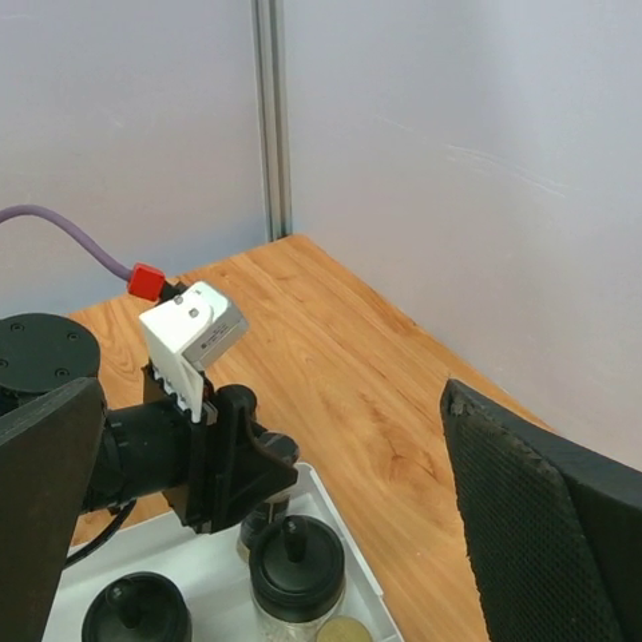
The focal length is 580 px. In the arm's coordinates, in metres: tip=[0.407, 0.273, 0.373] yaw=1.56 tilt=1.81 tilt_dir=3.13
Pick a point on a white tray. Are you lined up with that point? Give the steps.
White tray: at (158, 547)
Where the gripper would land if it went straight down: below the picture
Error right in the picture ≈ -0.106 m
Error up in the picture ≈ 0.173 m
Picture right, in the arm's axes = (cos(yaw), sin(yaw)) = (cos(1.56), sin(1.56)) = (0.011, 1.000)
Picture up, in the arm's axes = (-sin(yaw), cos(yaw)) = (-1.000, 0.011)
Move = error right × picture right + error up × picture up = -0.106 × (0.011, 1.000) + 0.173 × (-1.000, 0.011) = (-0.174, -0.104) m
Goal = tip + move = (0.407, 0.273) + (-0.174, -0.104) = (0.233, 0.169) m
Distance to move = √((-0.174)² + (-0.104)²) = 0.203 m
Lined up (within 0.02 m)? 0.203 ≥ 0.02, so no
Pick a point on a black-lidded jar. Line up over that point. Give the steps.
Black-lidded jar: at (296, 562)
Where the gripper would land if it went straight down: below the picture
Error right in the picture ≈ 0.010 m
Error up in the picture ≈ 0.093 m
Picture right, in the arm's axes = (cos(yaw), sin(yaw)) = (cos(1.56), sin(1.56)) = (0.011, 1.000)
Picture up, in the arm's axes = (-sin(yaw), cos(yaw)) = (-1.000, 0.011)
Move = error right × picture right + error up × picture up = 0.010 × (0.011, 1.000) + 0.093 × (-1.000, 0.011) = (-0.093, 0.011) m
Goal = tip + move = (0.407, 0.273) + (-0.093, 0.011) = (0.314, 0.284) m
Distance to move = √((-0.093)² + 0.011²) = 0.094 m
Lined up to begin with (within 0.02 m)? 0.094 ≥ 0.02, so no
